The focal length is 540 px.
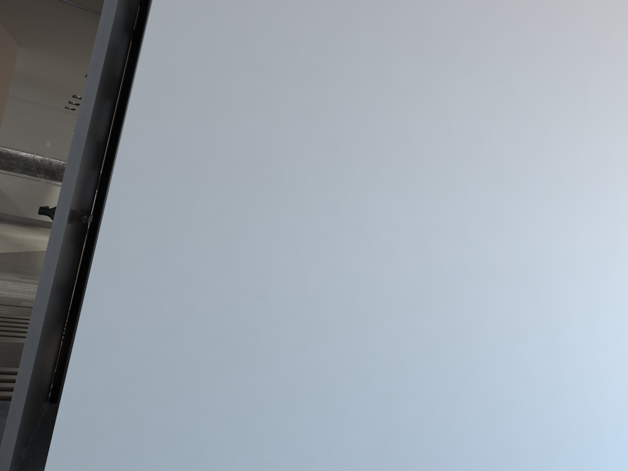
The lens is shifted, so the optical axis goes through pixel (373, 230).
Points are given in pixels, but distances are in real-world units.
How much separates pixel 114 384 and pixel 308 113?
871 mm

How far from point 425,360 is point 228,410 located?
0.62m

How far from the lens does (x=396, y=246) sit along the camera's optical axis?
1658mm

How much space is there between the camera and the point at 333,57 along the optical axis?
1.54 m

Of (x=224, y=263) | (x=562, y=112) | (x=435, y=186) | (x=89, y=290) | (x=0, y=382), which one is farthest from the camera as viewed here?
(x=0, y=382)

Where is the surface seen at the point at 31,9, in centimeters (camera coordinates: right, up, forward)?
(-303, 196, 479)

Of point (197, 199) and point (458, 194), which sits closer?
point (197, 199)

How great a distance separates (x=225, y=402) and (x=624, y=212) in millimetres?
1567

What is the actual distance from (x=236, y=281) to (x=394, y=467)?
0.78 meters

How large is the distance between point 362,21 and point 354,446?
49.9 inches

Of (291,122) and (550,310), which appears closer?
(291,122)

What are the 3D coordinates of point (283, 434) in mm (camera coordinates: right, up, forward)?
(-258, -586, 1547)

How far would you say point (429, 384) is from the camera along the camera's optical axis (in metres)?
1.74

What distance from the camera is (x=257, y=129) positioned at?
4.80ft

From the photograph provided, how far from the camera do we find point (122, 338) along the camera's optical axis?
4.46 feet

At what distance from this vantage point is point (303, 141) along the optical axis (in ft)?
4.98

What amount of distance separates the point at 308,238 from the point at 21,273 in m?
5.58

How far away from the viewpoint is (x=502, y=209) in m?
1.81

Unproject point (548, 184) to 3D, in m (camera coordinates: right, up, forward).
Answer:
(0.61, 0.16, 1.89)

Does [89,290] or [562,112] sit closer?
[89,290]

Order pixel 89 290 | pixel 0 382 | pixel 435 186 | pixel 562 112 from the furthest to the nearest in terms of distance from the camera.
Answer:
pixel 0 382
pixel 562 112
pixel 435 186
pixel 89 290

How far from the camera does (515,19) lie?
179 cm

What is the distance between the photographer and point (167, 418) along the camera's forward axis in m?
1.41
